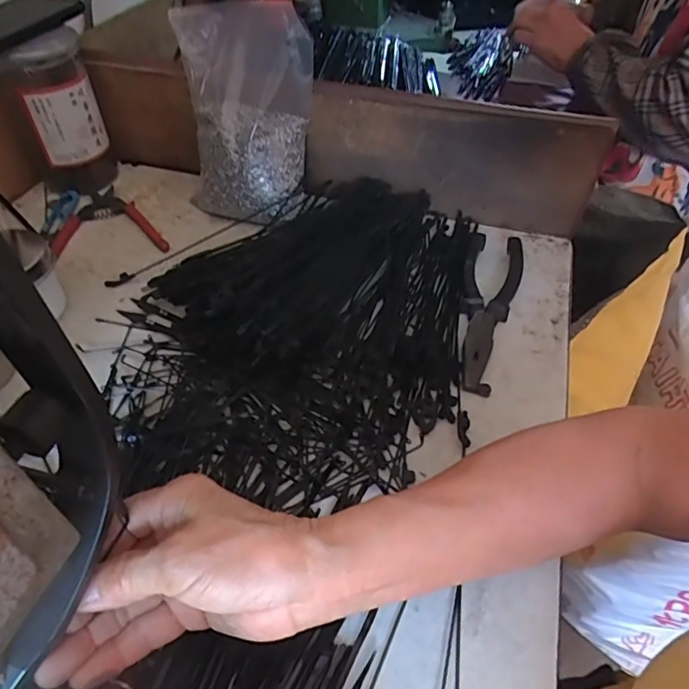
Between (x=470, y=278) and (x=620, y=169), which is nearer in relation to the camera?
(x=470, y=278)

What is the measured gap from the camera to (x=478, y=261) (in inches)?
19.84

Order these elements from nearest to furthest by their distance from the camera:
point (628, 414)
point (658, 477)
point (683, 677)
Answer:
point (683, 677)
point (658, 477)
point (628, 414)

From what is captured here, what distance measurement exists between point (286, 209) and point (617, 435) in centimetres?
37.4

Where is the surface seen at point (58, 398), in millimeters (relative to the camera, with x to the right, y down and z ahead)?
(-103, 19, 190)

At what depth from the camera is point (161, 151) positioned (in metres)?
0.63

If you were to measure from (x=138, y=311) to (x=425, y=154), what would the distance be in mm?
315

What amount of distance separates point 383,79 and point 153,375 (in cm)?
63.6

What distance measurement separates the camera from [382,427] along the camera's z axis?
1.249 ft

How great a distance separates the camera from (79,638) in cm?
23.7

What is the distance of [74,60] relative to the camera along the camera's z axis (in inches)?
21.95

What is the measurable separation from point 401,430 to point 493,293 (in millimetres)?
163

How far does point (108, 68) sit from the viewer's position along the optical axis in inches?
22.09

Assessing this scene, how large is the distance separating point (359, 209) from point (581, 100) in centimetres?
46.4

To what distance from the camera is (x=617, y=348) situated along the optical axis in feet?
1.89

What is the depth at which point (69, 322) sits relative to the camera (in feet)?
1.50

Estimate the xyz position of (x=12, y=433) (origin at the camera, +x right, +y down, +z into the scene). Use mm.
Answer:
(-112, 30, 179)

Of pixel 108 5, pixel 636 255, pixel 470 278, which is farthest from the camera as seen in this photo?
pixel 108 5

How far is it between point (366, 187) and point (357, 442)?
28.3cm

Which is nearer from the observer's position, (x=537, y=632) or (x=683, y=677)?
(x=683, y=677)

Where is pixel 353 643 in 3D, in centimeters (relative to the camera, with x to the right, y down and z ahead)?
(0.5, 16.2, 28.7)

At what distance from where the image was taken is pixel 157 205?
58.9 centimetres

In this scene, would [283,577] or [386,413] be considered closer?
[283,577]
